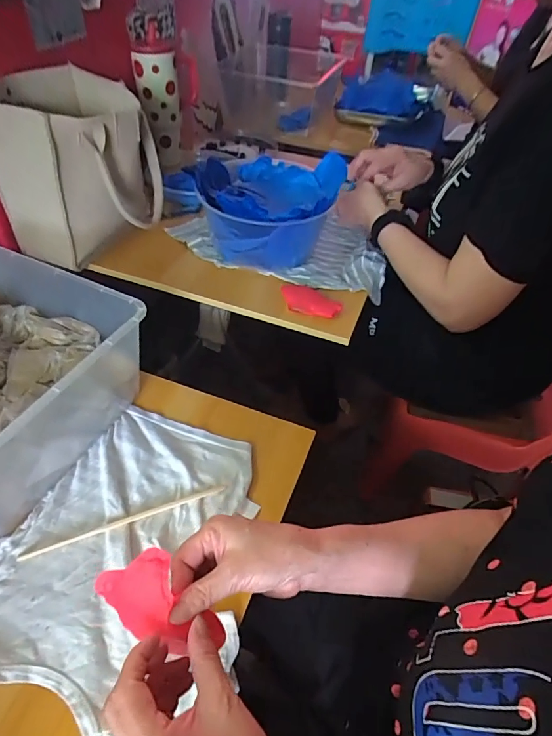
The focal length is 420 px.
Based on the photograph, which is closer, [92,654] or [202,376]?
[92,654]

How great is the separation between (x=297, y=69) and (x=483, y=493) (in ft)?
4.817

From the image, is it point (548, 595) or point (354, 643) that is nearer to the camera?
point (548, 595)

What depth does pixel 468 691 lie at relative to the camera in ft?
0.754

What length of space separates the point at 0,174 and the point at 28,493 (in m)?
0.478

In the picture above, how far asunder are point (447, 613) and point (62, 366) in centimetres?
47.9

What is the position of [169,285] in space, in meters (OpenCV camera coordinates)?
(-0.170, -0.130, 0.669)

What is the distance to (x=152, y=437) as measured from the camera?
1.721 feet

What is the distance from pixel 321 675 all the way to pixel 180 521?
0.720 ft

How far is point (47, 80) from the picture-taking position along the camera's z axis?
25.48 inches

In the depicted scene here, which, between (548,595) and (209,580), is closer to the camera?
(548,595)

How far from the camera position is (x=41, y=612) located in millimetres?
380

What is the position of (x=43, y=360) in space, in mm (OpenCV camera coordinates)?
(-292, -8, 513)

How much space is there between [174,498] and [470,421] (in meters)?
0.576

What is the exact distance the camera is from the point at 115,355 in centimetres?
52.1

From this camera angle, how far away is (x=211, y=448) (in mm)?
524

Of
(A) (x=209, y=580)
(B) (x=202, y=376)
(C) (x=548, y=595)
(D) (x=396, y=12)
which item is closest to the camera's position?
(C) (x=548, y=595)

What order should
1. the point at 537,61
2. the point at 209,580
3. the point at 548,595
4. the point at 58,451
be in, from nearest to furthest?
the point at 548,595 → the point at 209,580 → the point at 58,451 → the point at 537,61

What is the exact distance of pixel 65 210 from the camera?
0.638 metres

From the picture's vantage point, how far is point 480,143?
65.0 cm

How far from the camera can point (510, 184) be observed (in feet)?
2.018

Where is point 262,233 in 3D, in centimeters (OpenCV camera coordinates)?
(-2.3, -20.1, 65.1)

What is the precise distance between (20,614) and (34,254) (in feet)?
1.834
